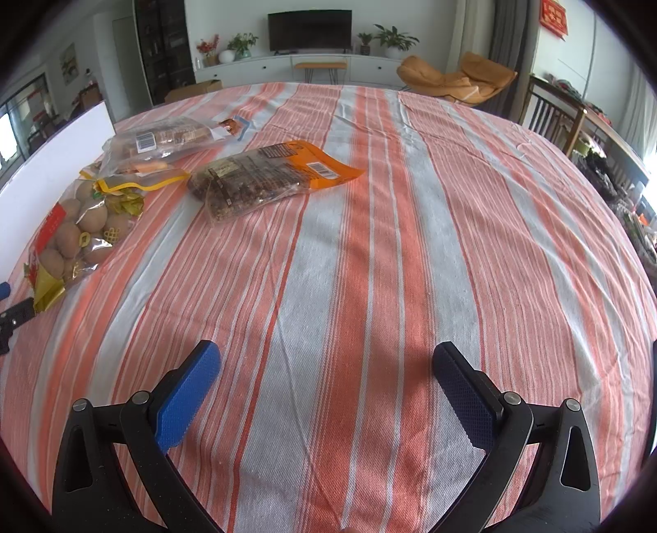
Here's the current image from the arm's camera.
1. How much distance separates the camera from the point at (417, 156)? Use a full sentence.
Looking through the camera, the point at (417, 156) is about 22.2 centimeters away.
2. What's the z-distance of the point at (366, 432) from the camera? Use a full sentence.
In this image, the depth of the point at (366, 432) is roughly 8.9 centimeters.
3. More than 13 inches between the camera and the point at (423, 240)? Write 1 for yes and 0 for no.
0
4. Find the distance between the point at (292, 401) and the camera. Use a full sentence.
The estimated depth of the point at (292, 401) from the camera is 9.8 centimeters.
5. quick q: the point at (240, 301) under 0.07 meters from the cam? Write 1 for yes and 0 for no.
0
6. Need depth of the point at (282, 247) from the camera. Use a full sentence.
The camera is separated from the point at (282, 247) by 14.9 centimeters.
